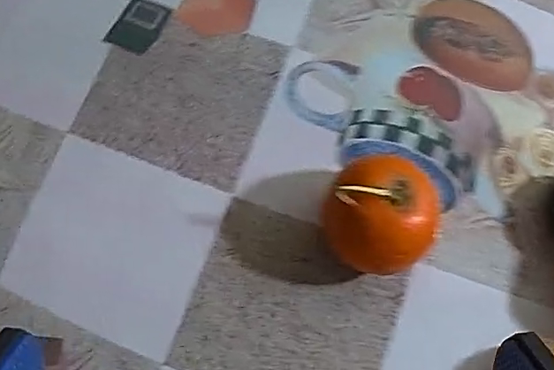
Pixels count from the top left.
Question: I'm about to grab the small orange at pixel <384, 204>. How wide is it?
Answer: about 3.5 centimeters

